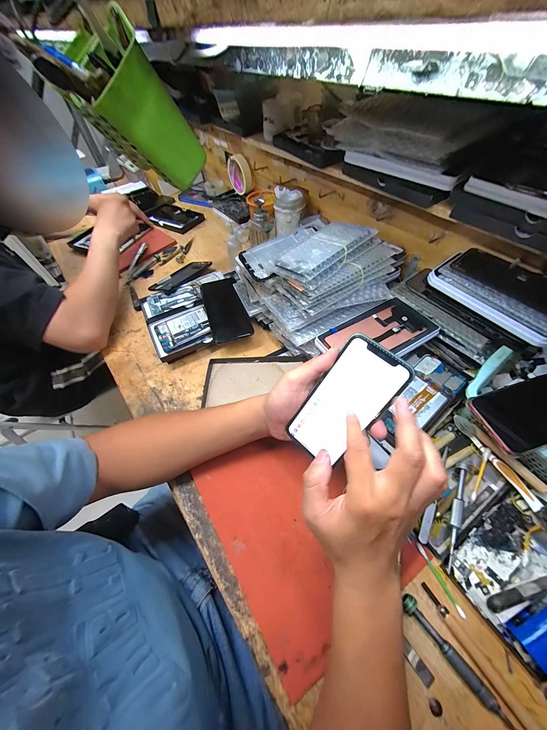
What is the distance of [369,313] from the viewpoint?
43.6 cm

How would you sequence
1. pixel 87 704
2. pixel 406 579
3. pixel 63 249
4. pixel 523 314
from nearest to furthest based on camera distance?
pixel 87 704 → pixel 406 579 → pixel 523 314 → pixel 63 249

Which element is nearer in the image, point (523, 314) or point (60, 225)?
point (523, 314)

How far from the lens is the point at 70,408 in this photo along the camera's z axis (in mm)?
696

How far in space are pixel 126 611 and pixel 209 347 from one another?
0.377 meters

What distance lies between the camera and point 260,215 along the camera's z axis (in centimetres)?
59.5

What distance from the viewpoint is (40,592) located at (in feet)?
0.767

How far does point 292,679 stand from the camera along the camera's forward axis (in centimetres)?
24.8

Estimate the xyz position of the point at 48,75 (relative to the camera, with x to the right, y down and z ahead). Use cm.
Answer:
(-19.4, -25.0, 21.8)

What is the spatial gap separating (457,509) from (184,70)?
93.8cm

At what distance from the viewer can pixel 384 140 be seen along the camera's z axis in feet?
1.095

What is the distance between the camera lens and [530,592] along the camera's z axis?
0.263 meters

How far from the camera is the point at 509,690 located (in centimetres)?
23.6

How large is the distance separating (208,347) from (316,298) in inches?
9.34

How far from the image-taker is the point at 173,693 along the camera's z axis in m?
0.239

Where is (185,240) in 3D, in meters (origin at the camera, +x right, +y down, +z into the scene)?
(-0.244, -0.344, 0.697)

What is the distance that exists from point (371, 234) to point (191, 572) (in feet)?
1.987

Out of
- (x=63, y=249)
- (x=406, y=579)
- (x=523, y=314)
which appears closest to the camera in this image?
(x=406, y=579)

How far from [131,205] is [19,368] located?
48.7 centimetres

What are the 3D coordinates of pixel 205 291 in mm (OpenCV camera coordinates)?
(-138, -151, 515)

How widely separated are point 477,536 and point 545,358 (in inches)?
10.95

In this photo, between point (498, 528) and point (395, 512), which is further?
point (498, 528)

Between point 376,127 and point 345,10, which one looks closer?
point 345,10
